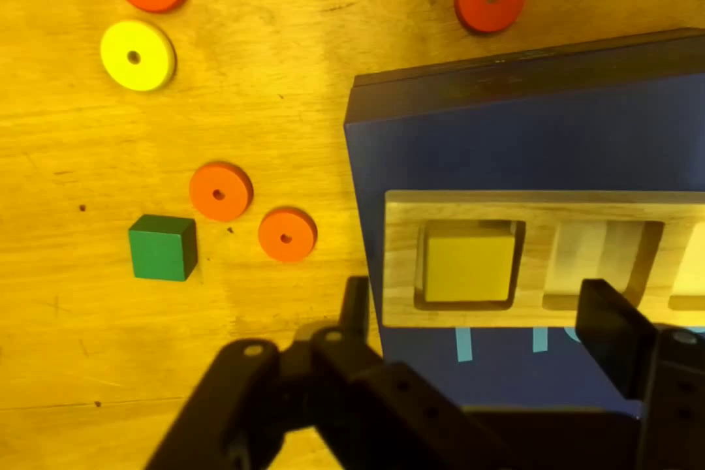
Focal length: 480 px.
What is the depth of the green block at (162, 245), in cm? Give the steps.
Real size ~ 4.0 cm
Endpoints: (160, 279), (165, 216)
Apparent size = sqrt((165 - 160)**2 + (279 - 216)**2) = 63 px
Distance from the camera = focal length * real size / apparent size = 480 * 4.0 / 63 = 30.5 cm
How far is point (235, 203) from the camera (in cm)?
29.7
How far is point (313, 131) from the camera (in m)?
0.288
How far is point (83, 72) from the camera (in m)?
0.269
